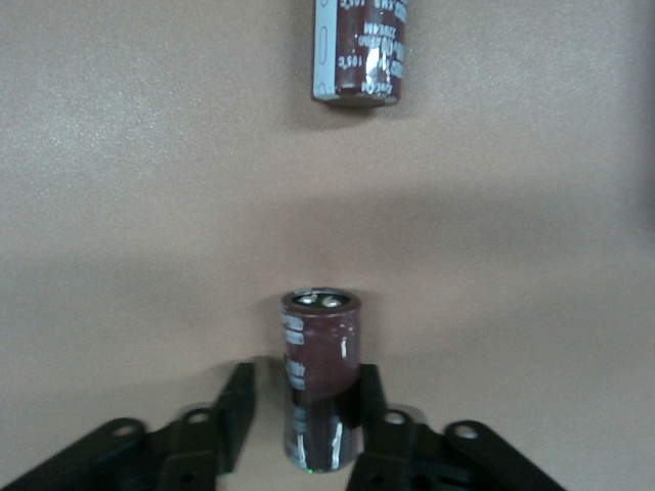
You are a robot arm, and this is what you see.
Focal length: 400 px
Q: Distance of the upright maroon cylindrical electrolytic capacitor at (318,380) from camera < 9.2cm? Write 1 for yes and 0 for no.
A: 0
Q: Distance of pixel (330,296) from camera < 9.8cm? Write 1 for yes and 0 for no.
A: 0
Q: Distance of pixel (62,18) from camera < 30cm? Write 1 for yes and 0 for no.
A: 1
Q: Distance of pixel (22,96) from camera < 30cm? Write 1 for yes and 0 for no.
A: 1
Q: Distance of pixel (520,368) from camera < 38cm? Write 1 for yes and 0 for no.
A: 1
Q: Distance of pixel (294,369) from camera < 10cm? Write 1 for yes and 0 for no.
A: 0
